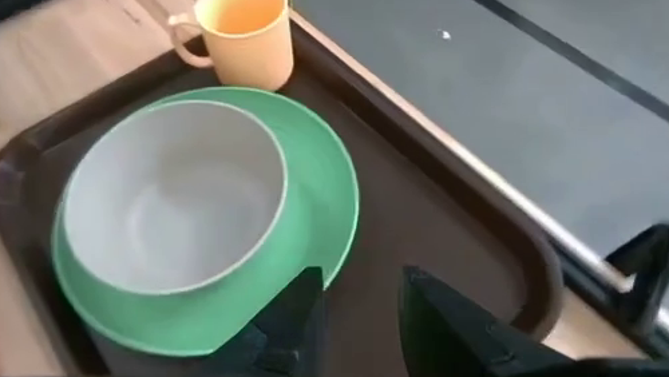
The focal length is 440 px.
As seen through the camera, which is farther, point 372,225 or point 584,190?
point 584,190

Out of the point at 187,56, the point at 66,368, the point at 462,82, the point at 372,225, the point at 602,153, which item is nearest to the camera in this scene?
the point at 66,368

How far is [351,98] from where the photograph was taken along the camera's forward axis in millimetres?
452

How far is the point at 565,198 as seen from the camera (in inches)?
52.98

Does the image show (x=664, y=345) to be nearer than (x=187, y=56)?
Yes

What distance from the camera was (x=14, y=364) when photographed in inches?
12.79

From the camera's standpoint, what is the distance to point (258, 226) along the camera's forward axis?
0.37 m

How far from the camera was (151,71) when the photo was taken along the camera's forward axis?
0.47 meters

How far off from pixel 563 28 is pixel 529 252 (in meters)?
1.73

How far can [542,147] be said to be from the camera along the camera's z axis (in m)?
1.45

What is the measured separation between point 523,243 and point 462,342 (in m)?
0.33

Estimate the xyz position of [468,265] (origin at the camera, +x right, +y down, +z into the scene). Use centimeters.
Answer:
(11.2, 6.5, 36.6)

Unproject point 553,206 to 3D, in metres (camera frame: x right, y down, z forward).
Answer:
(0.658, 0.056, 1.331)

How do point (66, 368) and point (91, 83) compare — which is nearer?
point (66, 368)

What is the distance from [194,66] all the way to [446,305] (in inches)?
17.51

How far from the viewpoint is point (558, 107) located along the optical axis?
1.54 m

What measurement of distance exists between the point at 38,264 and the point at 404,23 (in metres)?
1.69

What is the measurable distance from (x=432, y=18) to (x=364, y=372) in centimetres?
173.7

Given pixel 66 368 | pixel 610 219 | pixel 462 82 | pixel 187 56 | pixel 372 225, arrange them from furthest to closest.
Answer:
pixel 462 82
pixel 610 219
pixel 187 56
pixel 372 225
pixel 66 368

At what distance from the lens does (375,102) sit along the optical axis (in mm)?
437

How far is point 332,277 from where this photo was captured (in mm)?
324

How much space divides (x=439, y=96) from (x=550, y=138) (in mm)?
391

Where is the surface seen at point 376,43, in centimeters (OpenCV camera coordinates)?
(16.2, -56.3, 172.2)
